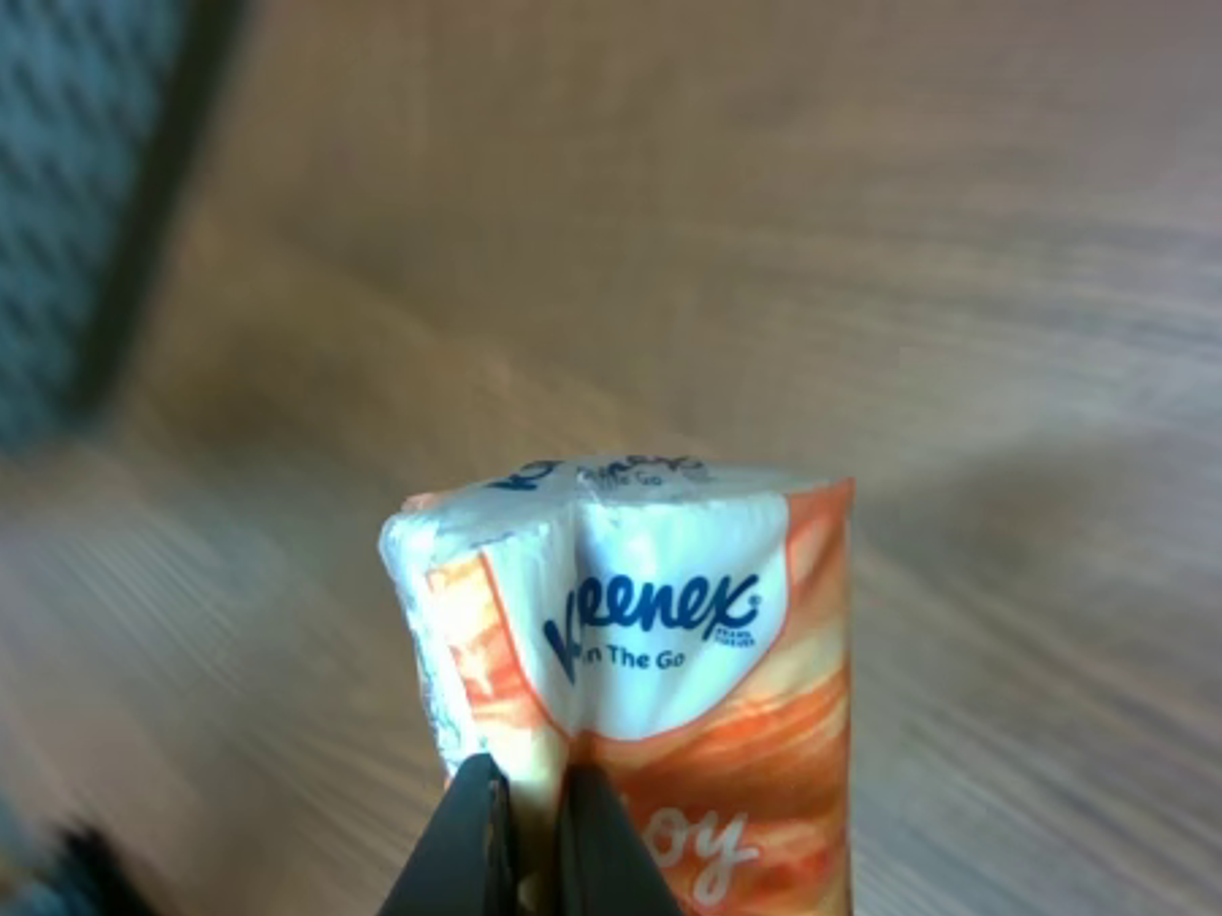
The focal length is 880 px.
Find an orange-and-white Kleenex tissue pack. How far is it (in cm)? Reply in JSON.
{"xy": [621, 584], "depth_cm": 9.4}
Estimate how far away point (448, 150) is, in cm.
38.7
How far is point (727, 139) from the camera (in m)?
0.310
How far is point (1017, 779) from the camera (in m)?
0.246
